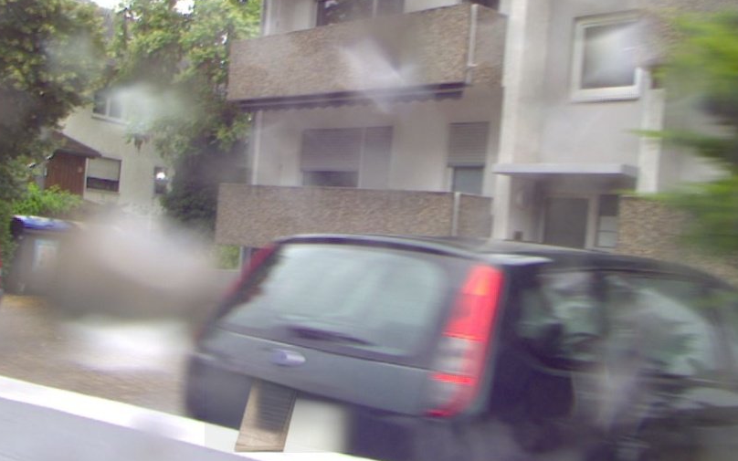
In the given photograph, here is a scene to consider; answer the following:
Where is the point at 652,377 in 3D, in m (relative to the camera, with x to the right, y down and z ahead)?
(0.94, 0.47, 3.04)

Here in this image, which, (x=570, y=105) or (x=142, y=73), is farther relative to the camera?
(x=142, y=73)

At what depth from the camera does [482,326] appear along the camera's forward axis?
296 cm

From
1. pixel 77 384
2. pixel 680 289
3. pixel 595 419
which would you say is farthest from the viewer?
pixel 680 289

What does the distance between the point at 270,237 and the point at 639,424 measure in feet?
46.0

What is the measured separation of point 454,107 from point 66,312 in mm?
7426

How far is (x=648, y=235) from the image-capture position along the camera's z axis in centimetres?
1146

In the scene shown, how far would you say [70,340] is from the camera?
1103cm

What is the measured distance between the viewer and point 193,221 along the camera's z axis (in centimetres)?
2923

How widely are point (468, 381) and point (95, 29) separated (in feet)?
46.0

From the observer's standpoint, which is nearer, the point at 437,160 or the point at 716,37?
the point at 716,37

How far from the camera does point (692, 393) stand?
2536 mm

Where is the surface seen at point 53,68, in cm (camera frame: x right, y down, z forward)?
(-534, -265, 1502)

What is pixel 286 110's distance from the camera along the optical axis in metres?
17.1

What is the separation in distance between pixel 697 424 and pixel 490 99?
43.2 ft

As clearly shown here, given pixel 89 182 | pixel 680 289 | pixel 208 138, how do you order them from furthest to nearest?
pixel 89 182, pixel 208 138, pixel 680 289

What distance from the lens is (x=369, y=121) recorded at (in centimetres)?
1742

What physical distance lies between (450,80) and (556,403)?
1138 centimetres

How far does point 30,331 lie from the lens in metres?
11.4

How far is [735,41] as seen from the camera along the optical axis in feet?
9.00

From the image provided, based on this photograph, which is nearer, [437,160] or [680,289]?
[680,289]

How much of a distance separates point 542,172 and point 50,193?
75.5 feet

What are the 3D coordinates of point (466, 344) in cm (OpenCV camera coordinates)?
(30, 34, 284)
